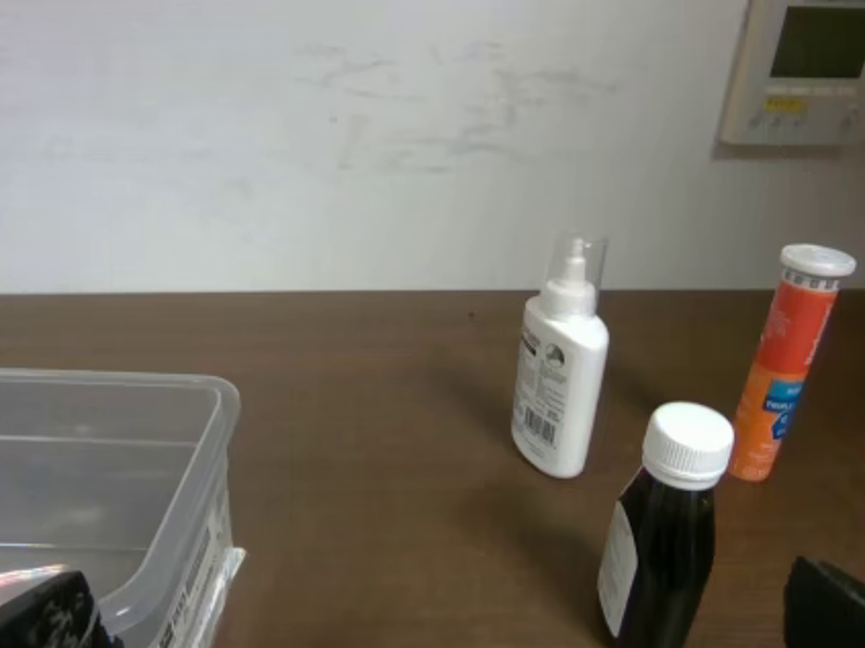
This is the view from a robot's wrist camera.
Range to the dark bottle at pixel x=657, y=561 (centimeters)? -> I'd estimate 25.6 centimeters.
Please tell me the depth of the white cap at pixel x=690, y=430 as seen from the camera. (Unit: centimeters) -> About 24.0 centimeters from the camera.
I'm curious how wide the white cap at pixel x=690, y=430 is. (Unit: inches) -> Probably around 1.1 inches.
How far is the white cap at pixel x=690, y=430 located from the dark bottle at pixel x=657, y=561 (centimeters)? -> About 5.5 centimeters.
